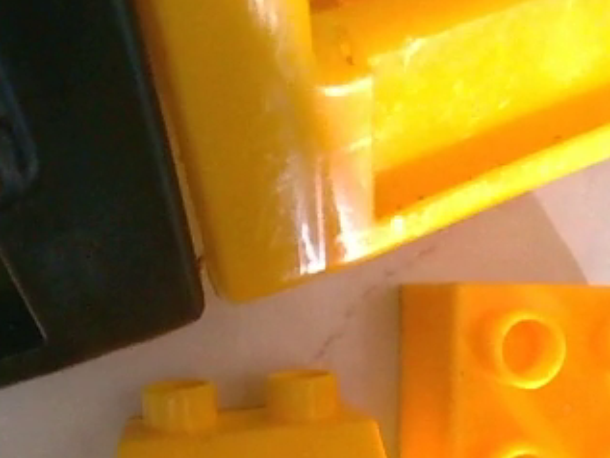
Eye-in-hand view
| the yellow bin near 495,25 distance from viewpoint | 67 mm |
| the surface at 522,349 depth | 92 mm |
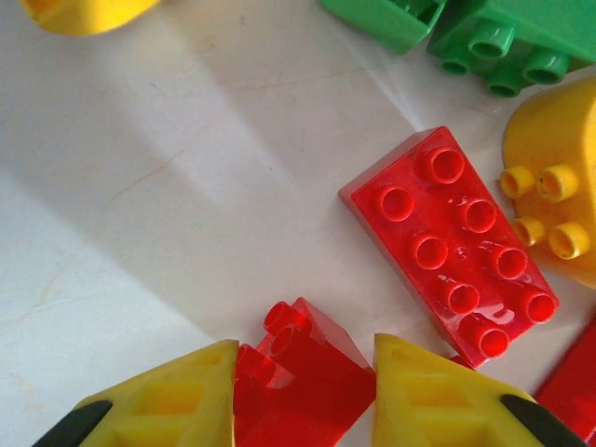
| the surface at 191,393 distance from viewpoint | 70 mm |
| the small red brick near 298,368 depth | 81 mm |
